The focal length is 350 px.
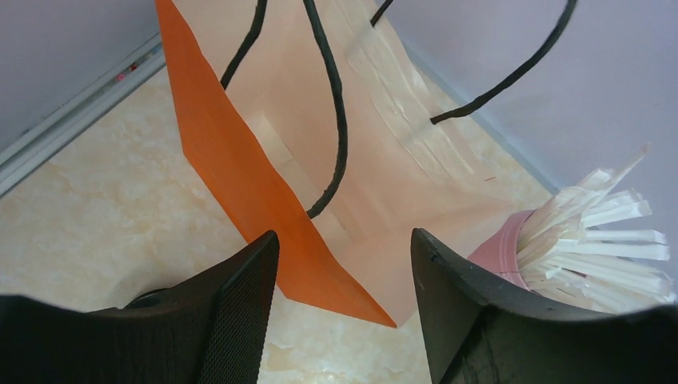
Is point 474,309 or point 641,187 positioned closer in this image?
point 474,309

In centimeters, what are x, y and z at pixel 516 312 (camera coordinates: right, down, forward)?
(3.1, 2.1, 6.1)

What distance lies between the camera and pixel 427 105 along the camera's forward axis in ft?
0.732

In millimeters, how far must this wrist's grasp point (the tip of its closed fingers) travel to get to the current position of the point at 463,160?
119

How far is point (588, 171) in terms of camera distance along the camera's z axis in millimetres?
564

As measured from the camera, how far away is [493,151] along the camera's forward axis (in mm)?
575

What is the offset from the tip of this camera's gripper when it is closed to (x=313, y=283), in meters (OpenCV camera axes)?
(-0.022, 0.046, 0.096)

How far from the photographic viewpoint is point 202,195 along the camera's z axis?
1.319 feet

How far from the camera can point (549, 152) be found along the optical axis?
1.894 feet

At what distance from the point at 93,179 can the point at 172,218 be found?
8.9cm

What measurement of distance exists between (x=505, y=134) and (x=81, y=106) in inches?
24.24

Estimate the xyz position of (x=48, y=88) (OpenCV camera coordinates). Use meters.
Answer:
(-0.319, -0.112, 0.368)

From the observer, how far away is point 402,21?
1.793 feet

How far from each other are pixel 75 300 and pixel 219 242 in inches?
5.70

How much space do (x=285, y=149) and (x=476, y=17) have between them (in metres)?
0.322

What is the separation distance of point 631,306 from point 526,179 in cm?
29.9

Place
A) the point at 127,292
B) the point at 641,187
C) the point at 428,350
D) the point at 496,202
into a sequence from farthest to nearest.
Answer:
1. the point at 641,187
2. the point at 127,292
3. the point at 496,202
4. the point at 428,350

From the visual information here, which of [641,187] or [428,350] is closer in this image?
[428,350]

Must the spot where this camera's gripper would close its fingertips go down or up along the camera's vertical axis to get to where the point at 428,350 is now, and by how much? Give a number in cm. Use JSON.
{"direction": "down", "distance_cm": 3.4}

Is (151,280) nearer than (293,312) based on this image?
Yes

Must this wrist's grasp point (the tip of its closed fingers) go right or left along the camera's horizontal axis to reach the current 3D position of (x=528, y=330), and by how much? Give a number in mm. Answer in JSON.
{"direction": "right", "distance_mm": 29}

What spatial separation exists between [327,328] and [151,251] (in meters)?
0.219

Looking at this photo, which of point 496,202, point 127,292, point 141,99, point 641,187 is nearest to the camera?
point 496,202

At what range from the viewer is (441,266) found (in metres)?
0.101

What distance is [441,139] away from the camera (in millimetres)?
229

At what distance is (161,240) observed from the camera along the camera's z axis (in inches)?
14.85

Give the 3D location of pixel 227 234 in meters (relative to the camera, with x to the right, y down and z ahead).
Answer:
(-0.137, 0.050, 0.402)
